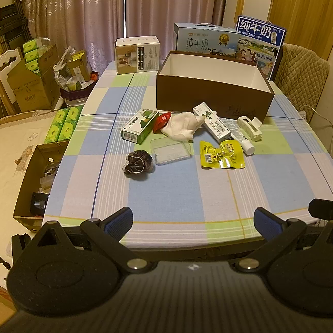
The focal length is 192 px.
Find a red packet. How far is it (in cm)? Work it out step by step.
Location: (161, 120)
Opposite edges: (155, 133), (166, 112)
Apparent span = sqrt((166 - 155)^2 + (133 - 112)^2) = 24 px
True span: about 6.3 cm
Depth = focal length * true span / apparent span = 192 * 6.3 / 24 = 50.4 cm
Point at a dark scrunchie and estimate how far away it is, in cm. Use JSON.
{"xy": [136, 162], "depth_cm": 37.8}
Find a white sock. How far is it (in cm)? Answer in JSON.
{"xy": [183, 125], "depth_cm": 47.5}
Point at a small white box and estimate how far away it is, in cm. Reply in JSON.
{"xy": [136, 55], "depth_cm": 66.0}
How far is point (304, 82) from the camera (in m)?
0.926
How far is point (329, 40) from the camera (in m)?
0.754
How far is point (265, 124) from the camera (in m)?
0.577
